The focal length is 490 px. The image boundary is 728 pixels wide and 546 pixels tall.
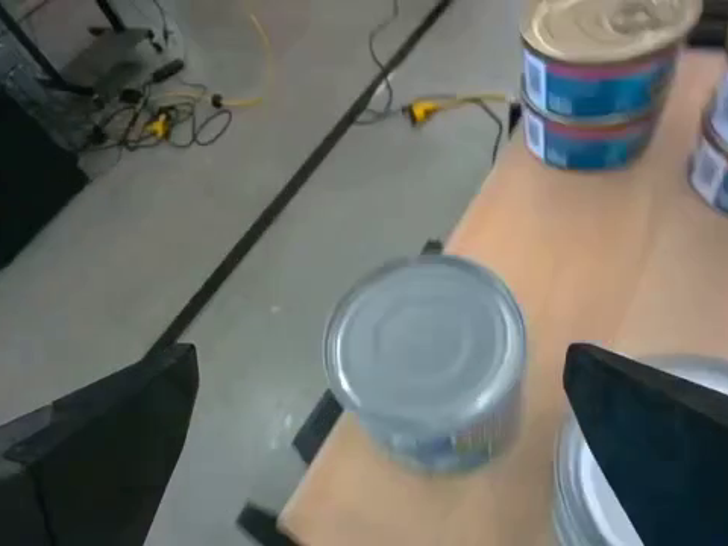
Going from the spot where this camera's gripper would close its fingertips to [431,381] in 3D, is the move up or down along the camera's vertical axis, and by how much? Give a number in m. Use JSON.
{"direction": "down", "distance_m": 0.023}

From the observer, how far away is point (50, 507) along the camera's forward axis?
58mm

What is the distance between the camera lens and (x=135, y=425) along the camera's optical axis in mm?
78

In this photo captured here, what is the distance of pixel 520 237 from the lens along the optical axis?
301 mm

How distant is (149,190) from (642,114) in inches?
83.09

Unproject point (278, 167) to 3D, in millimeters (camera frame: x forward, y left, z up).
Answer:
(1944, 342, 419)

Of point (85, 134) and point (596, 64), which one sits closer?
point (596, 64)

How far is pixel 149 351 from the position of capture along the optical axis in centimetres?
158.3

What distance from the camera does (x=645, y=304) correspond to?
0.850 ft

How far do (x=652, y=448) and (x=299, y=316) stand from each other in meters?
1.460

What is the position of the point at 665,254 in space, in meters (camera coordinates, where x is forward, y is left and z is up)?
(0.272, -0.162, 0.010)

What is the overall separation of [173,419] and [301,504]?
6.93 inches

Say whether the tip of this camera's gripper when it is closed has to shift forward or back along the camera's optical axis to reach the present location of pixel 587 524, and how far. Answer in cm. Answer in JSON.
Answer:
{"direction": "forward", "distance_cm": 5.1}

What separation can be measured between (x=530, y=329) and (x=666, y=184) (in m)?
0.127

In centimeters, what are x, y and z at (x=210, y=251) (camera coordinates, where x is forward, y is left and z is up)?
(177.8, 56.6, 8.1)

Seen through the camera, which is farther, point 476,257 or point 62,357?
point 62,357

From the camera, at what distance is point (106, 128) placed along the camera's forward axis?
2.454 meters

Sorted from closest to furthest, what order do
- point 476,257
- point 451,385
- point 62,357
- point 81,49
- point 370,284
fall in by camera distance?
point 451,385 → point 370,284 → point 476,257 → point 62,357 → point 81,49

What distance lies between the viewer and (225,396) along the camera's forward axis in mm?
1417

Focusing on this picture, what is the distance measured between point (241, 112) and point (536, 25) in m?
2.137

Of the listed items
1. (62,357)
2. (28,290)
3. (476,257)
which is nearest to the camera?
(476,257)

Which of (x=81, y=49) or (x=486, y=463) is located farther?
(x=81, y=49)

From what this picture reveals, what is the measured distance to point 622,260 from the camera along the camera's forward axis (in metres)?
0.276

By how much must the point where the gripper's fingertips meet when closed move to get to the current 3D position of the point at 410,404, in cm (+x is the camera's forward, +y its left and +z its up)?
(8.6, -1.4, -3.2)

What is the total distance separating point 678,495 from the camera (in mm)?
78

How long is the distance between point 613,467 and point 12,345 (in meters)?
2.156

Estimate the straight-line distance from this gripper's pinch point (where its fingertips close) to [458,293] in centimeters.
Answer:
11.4
